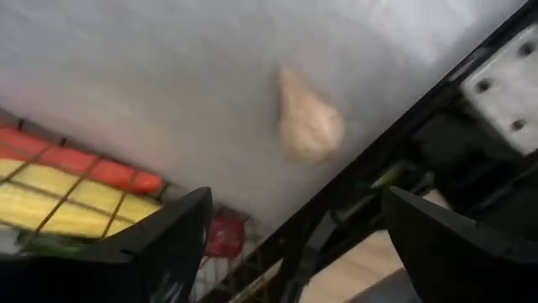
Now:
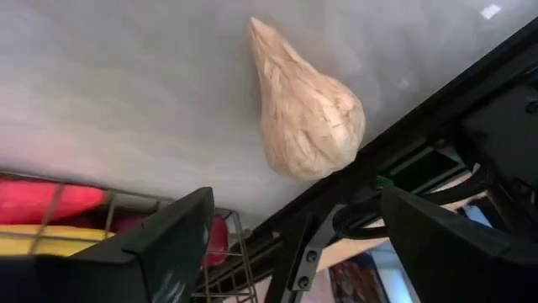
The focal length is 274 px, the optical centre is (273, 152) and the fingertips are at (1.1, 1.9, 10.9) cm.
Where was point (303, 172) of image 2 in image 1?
[304, 150]
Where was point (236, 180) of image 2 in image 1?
[258, 184]
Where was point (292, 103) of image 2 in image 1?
[300, 111]
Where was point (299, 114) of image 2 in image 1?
[304, 116]
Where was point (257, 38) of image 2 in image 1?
[284, 78]
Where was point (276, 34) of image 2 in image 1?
[295, 77]
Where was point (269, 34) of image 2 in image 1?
[291, 76]
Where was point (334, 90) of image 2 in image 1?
[325, 106]
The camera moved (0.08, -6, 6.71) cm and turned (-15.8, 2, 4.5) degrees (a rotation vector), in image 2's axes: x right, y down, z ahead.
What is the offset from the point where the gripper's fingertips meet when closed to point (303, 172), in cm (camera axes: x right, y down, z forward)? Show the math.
Match in image 1: (304, 150)
Lens distortion: small
With the camera's turn undone = (304, 150) rotated by (15.8, -2, -4.5) degrees = (292, 70)
Shift in y = 70 − 172 = -102 px
Pixels from centre = 70 − 152 = -82 px
Depth = (focal length × move down − pixels from centre × move ahead) ÷ shift = (274 × (-6) − (-82) × 6.71) ÷ (-102) = (-1644 − (-550.22)) ÷ (-102) = -1093.78 ÷ (-102) = 10.7 cm
Right of the camera = (x − centre x) × depth ÷ focal length = (303 − 273) × 10.7 ÷ 274 = 1.2 cm
Down from the camera = (y − centre y) × depth ÷ focal length = (172 − 152) × 10.7 ÷ 274 = 0.8 cm
From the fingertips = (right, down, depth) − fingertips = (1.2, 0.8, 10.7) − (1.1, 1.9, 10.9) = (0.1, -1.1, -0.2) cm
Would the fingertips close on that exact spot? maybe
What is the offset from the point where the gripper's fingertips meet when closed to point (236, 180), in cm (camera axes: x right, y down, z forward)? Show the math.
Match in image 1: (258, 184)
Lens distortion: small
With the camera's turn undone = (258, 184) rotated by (15.8, -2, -4.5) degrees = (248, 109)
Shift in y = 109 − 180 = -71 px
Pixels from centre = 109 − 152 = -43 px
Depth = (focal length × move down − pixels from centre × move ahead) ÷ shift = (274 × (-6) − (-43) × 6.71) ÷ (-71) = (-1644 − (-288.53)) ÷ (-71) = -1355.47 ÷ (-71) = 19.1 cm
Right of the camera = (x − centre x) × depth ÷ focal length = (236 − 273) × 19.1 ÷ 274 = -2.6 cm
Down from the camera = (y − centre y) × depth ÷ focal length = (180 − 152) × 19.1 ÷ 274 = 2.0 cm
From the fingertips = (right, down, depth) − fingertips = (-2.6, 2.0, 19.1) − (1.1, 1.9, 10.9) = (-3.7, 0.1, 8.2) cm
Would the fingertips close on that exact spot? no
